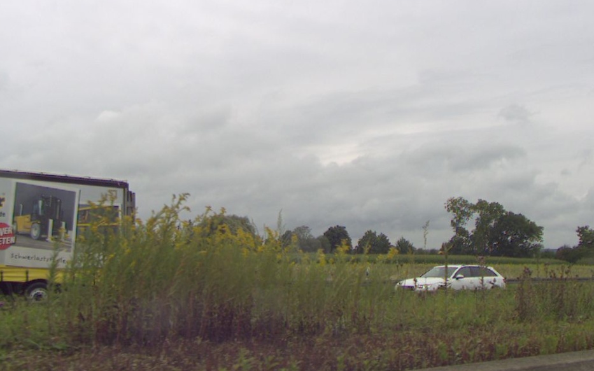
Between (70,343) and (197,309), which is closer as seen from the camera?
(70,343)

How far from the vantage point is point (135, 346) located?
3.52m

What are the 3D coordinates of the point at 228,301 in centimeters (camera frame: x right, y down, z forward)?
(-46, 75, 410)

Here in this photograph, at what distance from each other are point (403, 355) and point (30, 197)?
15.7 meters

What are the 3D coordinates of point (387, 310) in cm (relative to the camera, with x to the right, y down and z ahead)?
(70, 94, 492)

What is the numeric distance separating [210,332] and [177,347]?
68 centimetres

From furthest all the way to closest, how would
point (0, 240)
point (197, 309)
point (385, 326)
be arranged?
point (0, 240) > point (385, 326) > point (197, 309)

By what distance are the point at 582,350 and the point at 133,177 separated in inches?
657

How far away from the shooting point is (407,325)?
4.59 meters

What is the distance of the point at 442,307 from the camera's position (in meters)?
5.32

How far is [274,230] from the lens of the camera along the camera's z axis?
5224 mm

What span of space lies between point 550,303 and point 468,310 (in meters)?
1.37

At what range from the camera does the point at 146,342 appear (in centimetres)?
362

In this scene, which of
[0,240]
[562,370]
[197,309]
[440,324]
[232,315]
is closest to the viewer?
[562,370]

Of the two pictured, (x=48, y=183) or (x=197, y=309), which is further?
(x=48, y=183)

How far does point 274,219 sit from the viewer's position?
17.2 feet

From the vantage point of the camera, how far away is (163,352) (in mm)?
3350

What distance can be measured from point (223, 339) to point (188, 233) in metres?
0.78

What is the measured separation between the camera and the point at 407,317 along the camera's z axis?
18.1 ft

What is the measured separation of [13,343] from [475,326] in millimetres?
3361

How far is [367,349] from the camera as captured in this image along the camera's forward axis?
11.0 ft

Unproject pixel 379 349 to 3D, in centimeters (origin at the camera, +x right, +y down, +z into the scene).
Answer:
(42, 81, 322)
